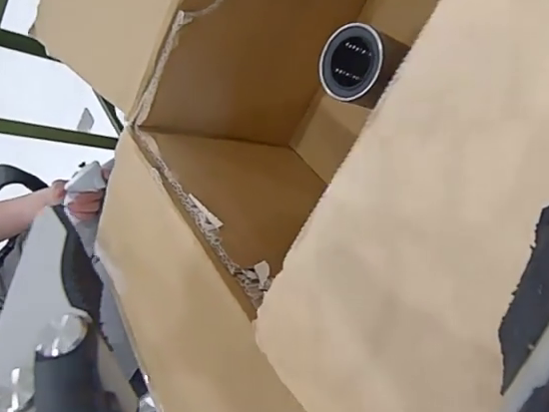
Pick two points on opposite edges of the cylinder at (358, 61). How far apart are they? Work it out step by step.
Actual size ~ 5.1 cm
Edge pixels: (337, 99), (377, 29)
Size in pixels = sqrt((377 - 337)**2 + (99 - 29)**2) = 81 px
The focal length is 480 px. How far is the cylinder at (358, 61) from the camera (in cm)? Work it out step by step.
Depth = focal length * actual size / size in pixels = 480 * 5.1 / 81 = 30.2 cm
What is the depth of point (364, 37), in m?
0.304
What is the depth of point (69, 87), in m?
2.195
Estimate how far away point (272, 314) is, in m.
0.219
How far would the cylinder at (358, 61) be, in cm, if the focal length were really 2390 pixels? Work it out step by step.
Depth = focal length * actual size / size in pixels = 2390 * 5.1 / 81 = 150.5 cm
